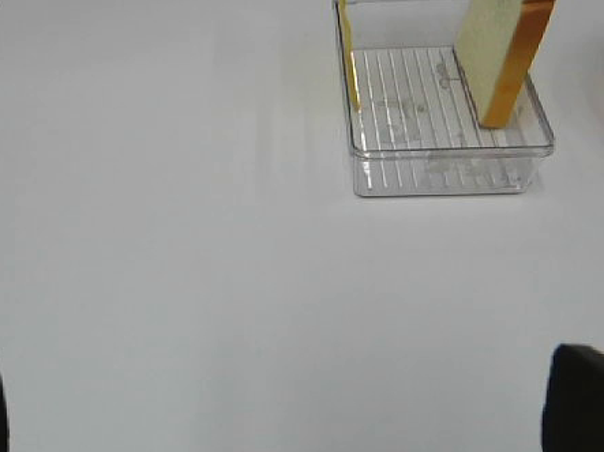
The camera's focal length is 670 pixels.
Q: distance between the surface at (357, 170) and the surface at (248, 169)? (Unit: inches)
The 3D distance between the surface at (357, 170) and the surface at (248, 169) comes to 3.3 in.
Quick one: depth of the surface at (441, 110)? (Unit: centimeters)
The camera is separated from the surface at (441, 110) by 54.0 cm.
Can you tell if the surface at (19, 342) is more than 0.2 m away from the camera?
yes
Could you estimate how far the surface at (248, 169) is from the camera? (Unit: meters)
The surface at (248, 169) has a depth from the camera of 0.495 m.
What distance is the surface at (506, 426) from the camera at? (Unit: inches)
From where the picture was taken, the surface at (506, 426) is about 14.7 in away.
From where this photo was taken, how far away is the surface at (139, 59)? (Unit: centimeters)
The surface at (139, 59) is at a depth of 57.7 cm.
